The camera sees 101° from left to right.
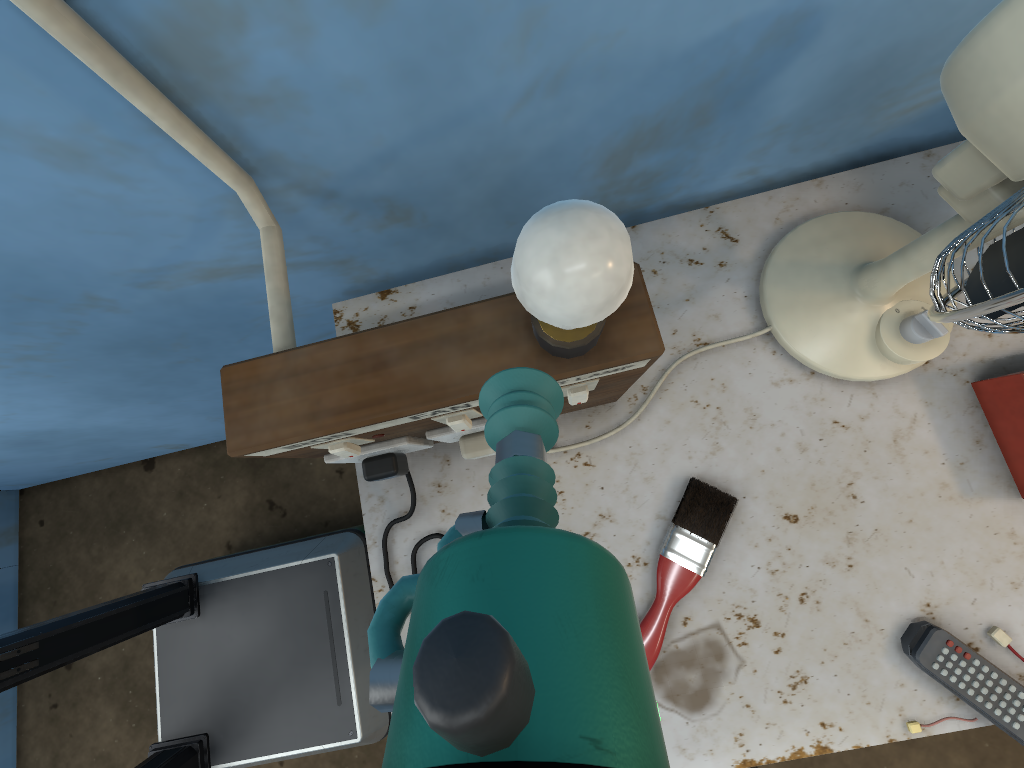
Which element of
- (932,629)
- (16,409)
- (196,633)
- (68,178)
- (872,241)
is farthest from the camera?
(196,633)

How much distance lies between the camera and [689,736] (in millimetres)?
450

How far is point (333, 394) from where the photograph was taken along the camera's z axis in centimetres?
30.5

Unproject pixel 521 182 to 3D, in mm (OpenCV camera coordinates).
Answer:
(10, -216, 455)

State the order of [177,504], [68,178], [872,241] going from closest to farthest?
[68,178] → [872,241] → [177,504]

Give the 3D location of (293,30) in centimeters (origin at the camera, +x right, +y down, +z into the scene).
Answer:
(-13.7, -22.1, 26.6)

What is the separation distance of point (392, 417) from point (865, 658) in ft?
1.790

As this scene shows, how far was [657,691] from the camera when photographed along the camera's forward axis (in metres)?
0.460

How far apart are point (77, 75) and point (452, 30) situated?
0.773 feet

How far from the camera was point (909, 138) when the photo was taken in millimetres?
537

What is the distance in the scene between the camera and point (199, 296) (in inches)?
20.95

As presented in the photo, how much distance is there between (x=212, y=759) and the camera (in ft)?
3.144

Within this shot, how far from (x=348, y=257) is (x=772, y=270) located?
0.514 metres

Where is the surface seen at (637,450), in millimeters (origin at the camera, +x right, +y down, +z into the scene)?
(150, 79, 507)

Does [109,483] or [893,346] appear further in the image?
[109,483]

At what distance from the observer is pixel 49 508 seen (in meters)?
1.383

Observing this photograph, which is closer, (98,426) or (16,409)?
(16,409)

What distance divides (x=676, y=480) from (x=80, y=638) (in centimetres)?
108.5

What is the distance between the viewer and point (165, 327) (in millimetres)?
588

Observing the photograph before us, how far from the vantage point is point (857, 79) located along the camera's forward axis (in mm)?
416

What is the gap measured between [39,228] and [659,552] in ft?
2.209

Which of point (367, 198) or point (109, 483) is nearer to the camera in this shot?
point (367, 198)

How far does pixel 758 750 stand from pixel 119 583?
1724mm
